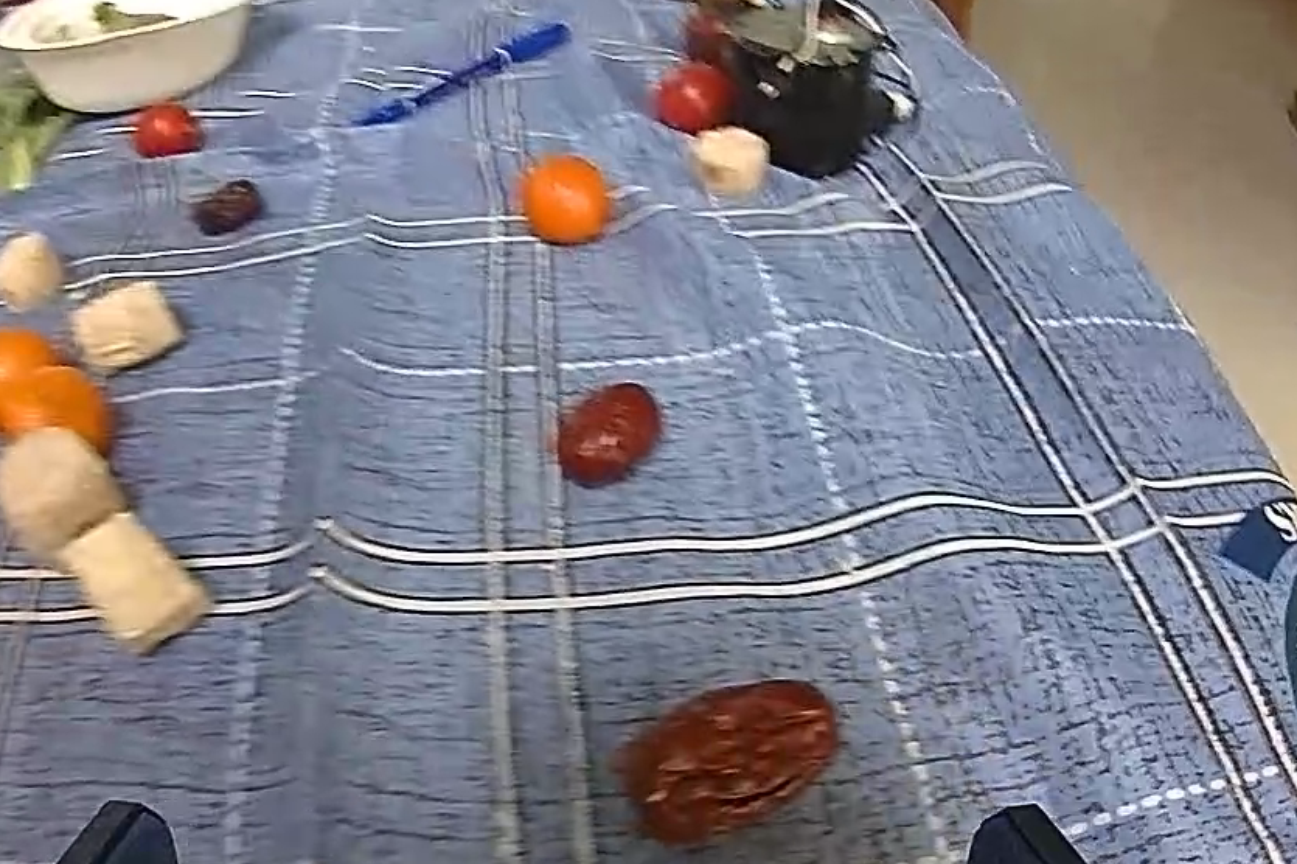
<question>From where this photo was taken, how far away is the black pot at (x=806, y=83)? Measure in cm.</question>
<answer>About 31.2 centimeters</answer>
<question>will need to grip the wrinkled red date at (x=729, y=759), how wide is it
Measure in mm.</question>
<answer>About 27 millimeters</answer>
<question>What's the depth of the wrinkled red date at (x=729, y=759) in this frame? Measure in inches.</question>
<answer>About 6.8 inches</answer>
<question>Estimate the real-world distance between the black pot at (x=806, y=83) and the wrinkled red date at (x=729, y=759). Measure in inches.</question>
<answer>About 10.0 inches</answer>
